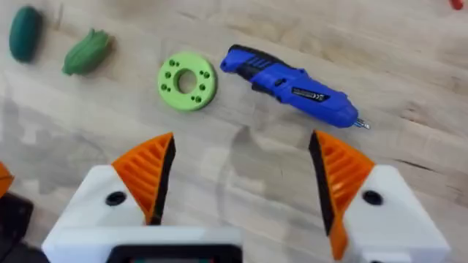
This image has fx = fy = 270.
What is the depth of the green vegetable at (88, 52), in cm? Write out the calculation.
Actual size ≈ 9.0 cm
Edges: (67, 74), (107, 34)
Size in pixels = √((107 - 67)² + (74 - 34)²) = 57 px
Distance = focal length × actual size / size in pixels = 270 × 9.0 / 57 = 42.6 cm
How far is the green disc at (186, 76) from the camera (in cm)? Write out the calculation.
Actual size ≈ 8.8 cm
Edges: (186, 52), (186, 110)
Size in pixels = 110 - 52 = 58 px
Distance = focal length × actual size / size in pixels = 270 × 8.8 / 58 = 41.0 cm
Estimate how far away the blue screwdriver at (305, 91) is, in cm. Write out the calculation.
Actual size ≈ 19.8 cm
Edges: (225, 57), (357, 114)
Size in pixels = √((357 - 225)² + (114 - 57)²) = 144 px
Distance = focal length × actual size / size in pixels = 270 × 19.8 / 144 = 37.1 cm
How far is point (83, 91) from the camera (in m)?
0.450
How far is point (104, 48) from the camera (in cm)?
42.4
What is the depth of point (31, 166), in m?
0.465
